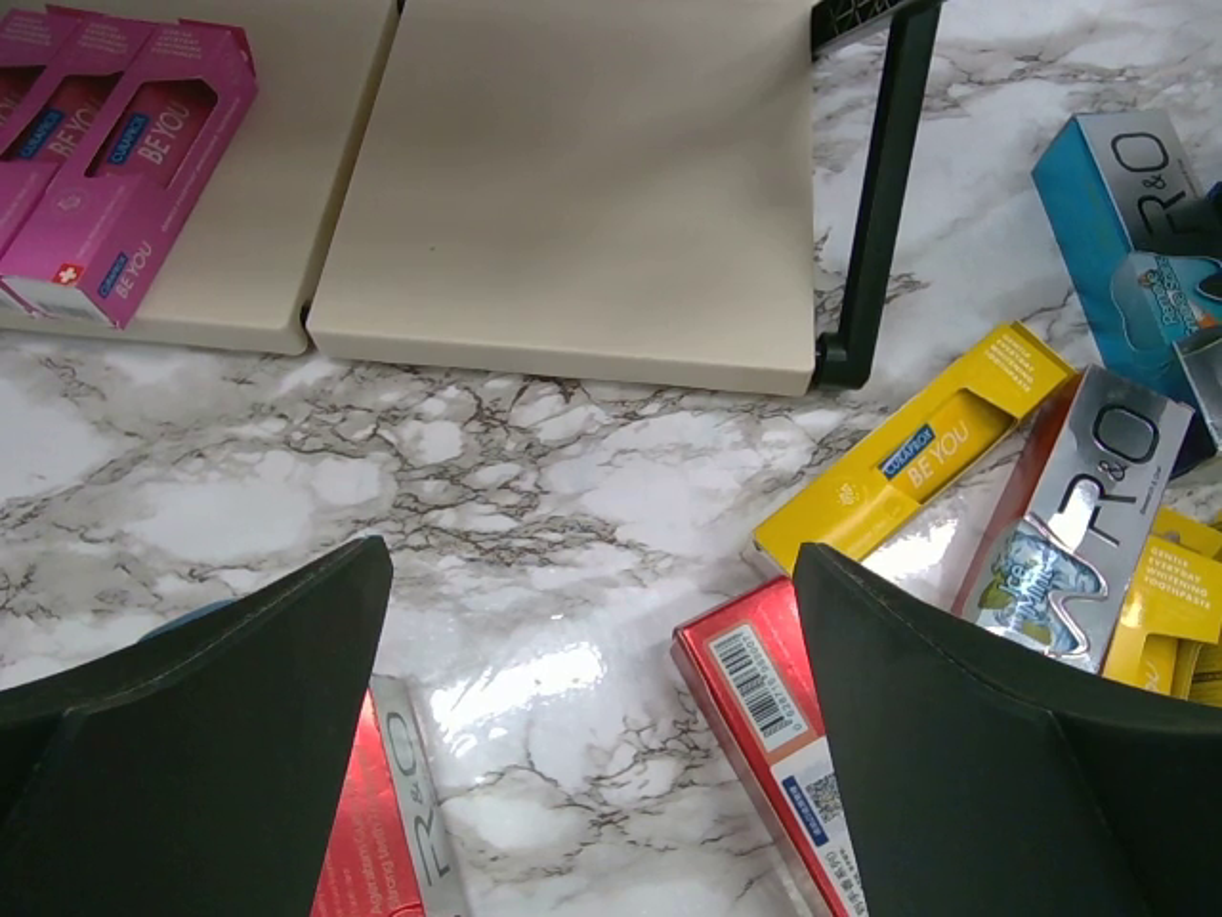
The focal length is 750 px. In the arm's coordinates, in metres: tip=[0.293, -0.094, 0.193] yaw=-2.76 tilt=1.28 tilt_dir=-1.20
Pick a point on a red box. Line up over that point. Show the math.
Red box: pixel (739, 658)
Spot straight below the gripper: (596, 678)
Gap right in the image ≈ 0.054 m
Gap up in the image ≈ 0.002 m
Image right, in the arm's axes = (cos(yaw), sin(yaw)) = (cos(-2.76), sin(-2.76)) = (-0.928, -0.372)
Image up, in the arm's axes = (-sin(yaw), cos(yaw)) = (0.372, -0.928)
Move = gap right × image right + gap up × image up = 0.054 × (-0.928, -0.372) + 0.002 × (0.372, -0.928) = (-0.049, -0.022) m
Target = tip + move = (0.293, -0.094) + (-0.049, -0.022) = (0.244, -0.116) m
Length of the move = √((-0.049)² + (-0.022)²) = 0.054 m
Lined up already (within 0.02 m)? 0.054 ≥ 0.02, so no
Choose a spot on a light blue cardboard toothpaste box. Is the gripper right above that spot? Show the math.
Light blue cardboard toothpaste box: pixel (1135, 220)
Spot straight below the gripper: (596, 678)
Gap right in the image ≈ 0.253 m
Gap up in the image ≈ 0.200 m
Image right, in the arm's axes = (cos(yaw), sin(yaw)) = (cos(-2.76), sin(-2.76)) = (-0.928, -0.372)
Image up, in the arm's axes = (-sin(yaw), cos(yaw)) = (0.372, -0.928)
Move = gap right × image right + gap up × image up = 0.253 × (-0.928, -0.372) + 0.200 × (0.372, -0.928) = (-0.160, -0.280) m
Target = tip + move = (0.293, -0.094) + (-0.160, -0.280) = (0.133, -0.374) m
Length of the move = √((-0.160)² + (-0.280)²) = 0.322 m
Lined up (within 0.02 m)? 0.322 ≥ 0.02, so no
